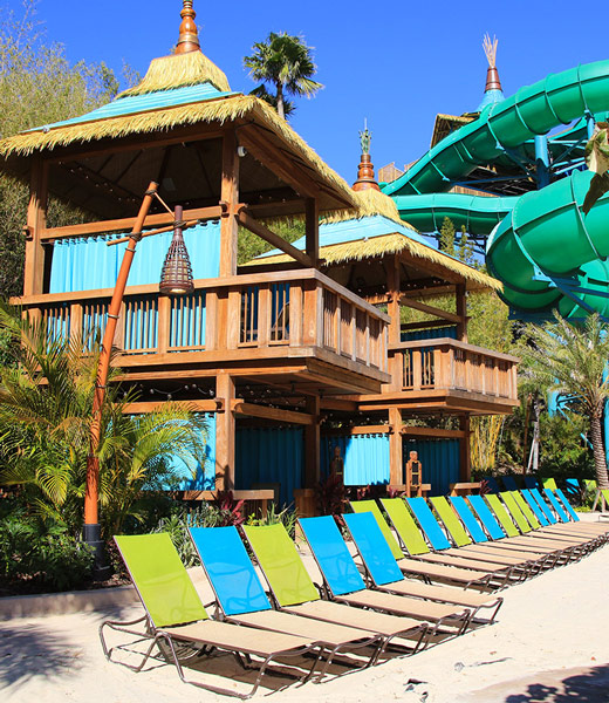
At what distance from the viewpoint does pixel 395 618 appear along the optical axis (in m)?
6.11

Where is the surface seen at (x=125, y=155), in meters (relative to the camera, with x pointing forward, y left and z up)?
(13.03, 2.96, 3.25)

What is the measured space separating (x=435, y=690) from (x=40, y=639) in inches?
121

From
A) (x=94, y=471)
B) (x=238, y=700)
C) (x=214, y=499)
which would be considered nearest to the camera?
(x=238, y=700)

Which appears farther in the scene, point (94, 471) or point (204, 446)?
point (204, 446)

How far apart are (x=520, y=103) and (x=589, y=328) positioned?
9.78m

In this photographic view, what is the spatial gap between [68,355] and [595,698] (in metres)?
6.62

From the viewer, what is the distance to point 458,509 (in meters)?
10.7

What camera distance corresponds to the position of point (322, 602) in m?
6.53

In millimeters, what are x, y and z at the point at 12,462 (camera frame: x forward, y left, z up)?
(8258, 3065, -1161)

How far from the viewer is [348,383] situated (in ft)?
37.0

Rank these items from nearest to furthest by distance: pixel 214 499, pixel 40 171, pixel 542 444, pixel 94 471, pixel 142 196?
pixel 94 471 → pixel 214 499 → pixel 40 171 → pixel 142 196 → pixel 542 444

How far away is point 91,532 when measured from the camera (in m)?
7.82

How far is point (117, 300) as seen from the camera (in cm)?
814

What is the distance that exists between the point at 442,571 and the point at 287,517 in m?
3.62

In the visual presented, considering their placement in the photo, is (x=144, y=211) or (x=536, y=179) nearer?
(x=144, y=211)

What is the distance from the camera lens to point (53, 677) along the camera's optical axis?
507 cm

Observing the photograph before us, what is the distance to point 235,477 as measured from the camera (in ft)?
41.2

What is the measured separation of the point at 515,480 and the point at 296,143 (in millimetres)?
14746

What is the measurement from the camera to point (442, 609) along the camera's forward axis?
21.0 feet

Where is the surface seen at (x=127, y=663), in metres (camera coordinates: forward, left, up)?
(5.47, 1.23, -2.17)

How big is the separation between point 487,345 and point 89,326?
1664 centimetres

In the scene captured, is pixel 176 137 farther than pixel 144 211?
Yes
